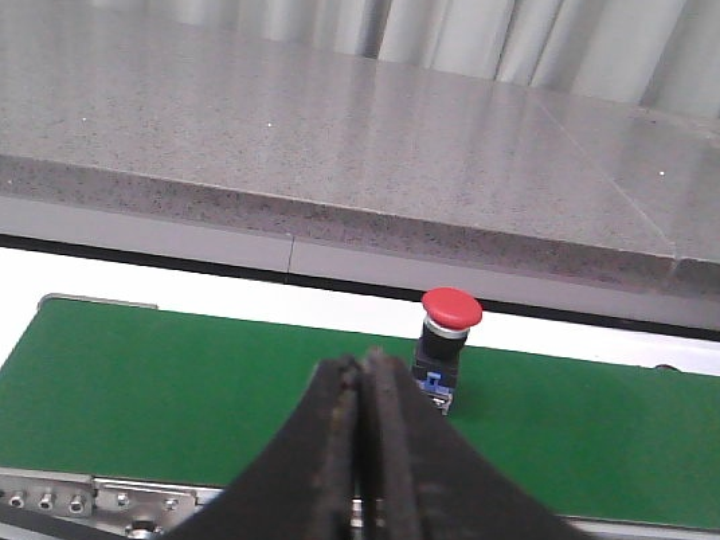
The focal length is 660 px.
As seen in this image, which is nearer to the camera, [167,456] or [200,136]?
[167,456]

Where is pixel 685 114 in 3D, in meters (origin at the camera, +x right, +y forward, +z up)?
(0.610, 1.239, 0.291)

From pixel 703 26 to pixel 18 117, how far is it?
46.92 inches

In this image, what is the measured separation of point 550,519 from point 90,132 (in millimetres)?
669

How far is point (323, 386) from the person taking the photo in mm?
106

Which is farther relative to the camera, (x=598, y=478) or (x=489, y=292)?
(x=489, y=292)

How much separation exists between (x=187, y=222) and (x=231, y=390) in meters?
0.25

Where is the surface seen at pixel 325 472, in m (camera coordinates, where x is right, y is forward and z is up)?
(-0.004, 0.078, -0.024)

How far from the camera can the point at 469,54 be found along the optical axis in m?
1.19

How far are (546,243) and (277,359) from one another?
0.32 m

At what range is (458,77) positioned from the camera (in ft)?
3.88

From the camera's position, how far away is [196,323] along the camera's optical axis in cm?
46.6

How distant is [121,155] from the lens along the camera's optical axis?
2.027 feet

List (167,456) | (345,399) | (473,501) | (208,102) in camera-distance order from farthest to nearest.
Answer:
1. (208,102)
2. (167,456)
3. (345,399)
4. (473,501)

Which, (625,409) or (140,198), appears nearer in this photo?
(625,409)

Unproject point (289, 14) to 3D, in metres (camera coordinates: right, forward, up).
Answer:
(-0.126, 1.163, 0.456)

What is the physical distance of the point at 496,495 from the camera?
0.07 meters

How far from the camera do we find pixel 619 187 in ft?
2.63

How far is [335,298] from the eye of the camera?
0.65 m

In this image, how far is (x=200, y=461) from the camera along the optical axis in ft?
1.19

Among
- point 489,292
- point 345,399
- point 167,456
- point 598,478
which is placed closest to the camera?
point 345,399

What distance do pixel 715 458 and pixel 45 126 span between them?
24.94 inches

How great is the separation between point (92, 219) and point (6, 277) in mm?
89
